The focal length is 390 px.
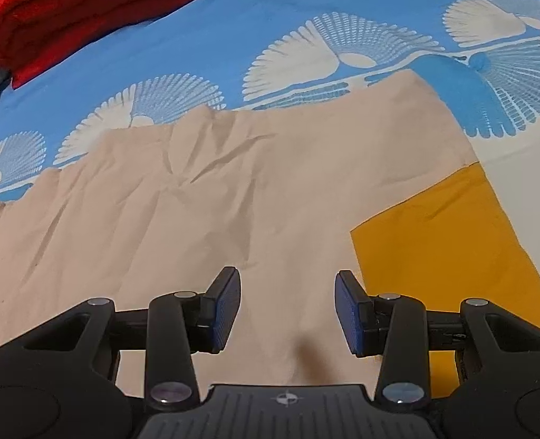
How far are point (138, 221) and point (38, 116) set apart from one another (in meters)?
0.493

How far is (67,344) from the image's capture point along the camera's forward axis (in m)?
0.079

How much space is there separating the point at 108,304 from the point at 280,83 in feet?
1.429

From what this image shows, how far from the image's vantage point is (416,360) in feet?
0.225

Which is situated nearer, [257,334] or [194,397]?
[194,397]

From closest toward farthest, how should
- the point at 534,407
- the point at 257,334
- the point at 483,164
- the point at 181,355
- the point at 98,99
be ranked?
the point at 534,407
the point at 181,355
the point at 257,334
the point at 483,164
the point at 98,99

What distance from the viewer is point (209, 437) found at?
50mm

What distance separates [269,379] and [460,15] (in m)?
0.543

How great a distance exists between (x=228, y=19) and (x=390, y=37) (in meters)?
0.308

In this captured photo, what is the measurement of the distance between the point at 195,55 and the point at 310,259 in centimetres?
44.6

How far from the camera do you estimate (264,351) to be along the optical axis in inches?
10.41

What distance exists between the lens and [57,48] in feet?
2.439

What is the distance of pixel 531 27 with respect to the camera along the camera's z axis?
0.421 metres

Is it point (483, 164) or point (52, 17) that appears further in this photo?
point (52, 17)

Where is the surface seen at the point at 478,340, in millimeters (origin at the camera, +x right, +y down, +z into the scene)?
(43, 26, 72)

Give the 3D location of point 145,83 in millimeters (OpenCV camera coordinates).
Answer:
(-202, -216, 587)

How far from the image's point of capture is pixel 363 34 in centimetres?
50.0

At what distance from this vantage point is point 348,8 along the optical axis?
0.553 meters

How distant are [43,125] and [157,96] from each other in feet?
0.814

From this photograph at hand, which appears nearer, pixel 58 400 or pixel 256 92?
pixel 58 400

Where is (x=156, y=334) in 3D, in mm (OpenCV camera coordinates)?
(-24, 25, 80)

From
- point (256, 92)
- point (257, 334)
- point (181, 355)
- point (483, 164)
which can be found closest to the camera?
point (181, 355)

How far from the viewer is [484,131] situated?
13.49 inches
